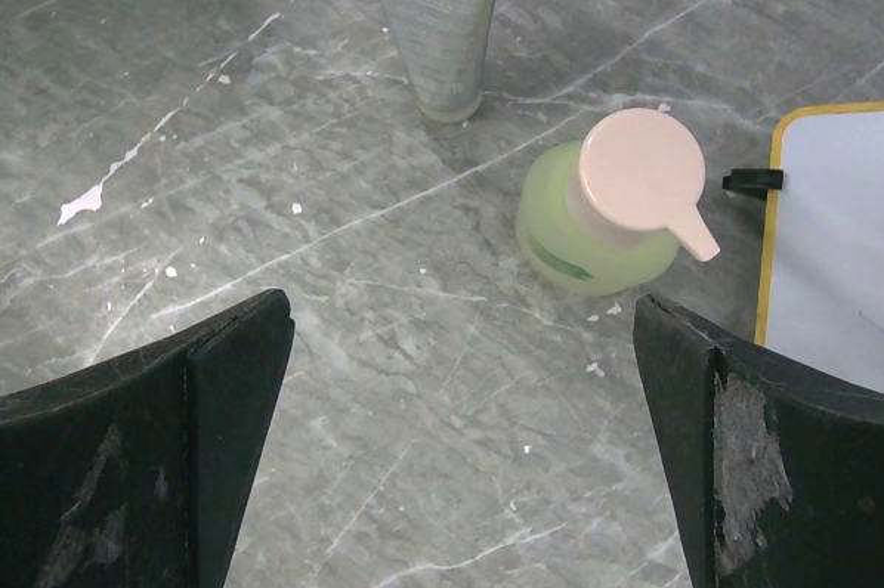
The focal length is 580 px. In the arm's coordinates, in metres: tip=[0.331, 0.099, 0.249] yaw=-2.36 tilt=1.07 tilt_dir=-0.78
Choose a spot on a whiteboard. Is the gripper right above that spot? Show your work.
Whiteboard: at (865, 253)
Spot straight below the gripper: (483, 324)
Offset right in the picture ≈ 0.225 m
Offset up in the picture ≈ 0.040 m
Picture right, in the arm's axes = (cos(yaw), sin(yaw)) = (cos(-2.36), sin(-2.36)) = (-0.710, -0.704)
Picture up, in the arm's axes = (-sin(yaw), cos(yaw)) = (0.704, -0.710)
Move = offset right × picture right + offset up × picture up = 0.225 × (-0.710, -0.704) + 0.040 × (0.704, -0.710) = (-0.132, -0.187) m
Goal = tip + move = (0.331, 0.099) + (-0.132, -0.187) = (0.199, -0.088) m
Distance to move = √((-0.132)² + (-0.187)²) = 0.229 m
Lined up (within 0.02 m)? 0.229 ≥ 0.02, so no
